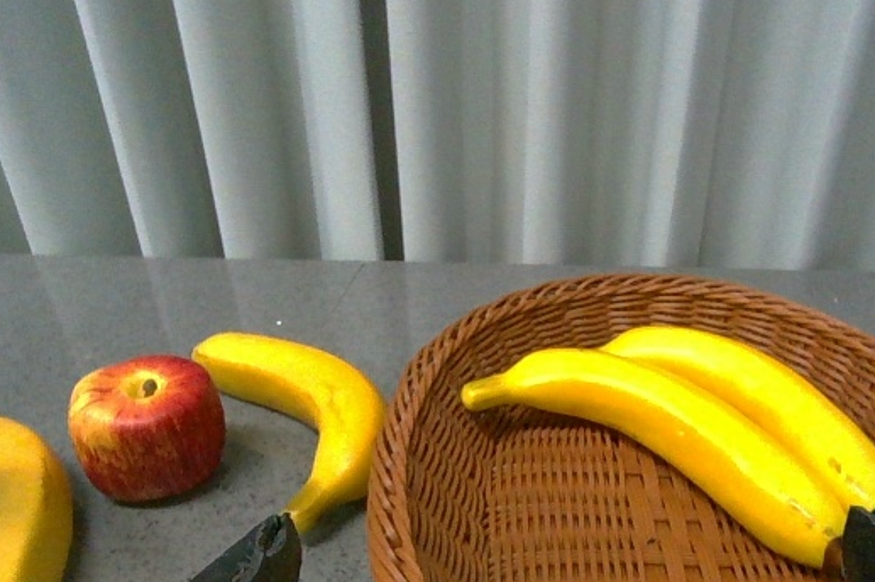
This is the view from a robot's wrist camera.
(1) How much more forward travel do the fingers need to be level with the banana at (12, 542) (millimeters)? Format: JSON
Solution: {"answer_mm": 125}
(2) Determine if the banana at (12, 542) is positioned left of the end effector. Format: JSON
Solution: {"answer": true}
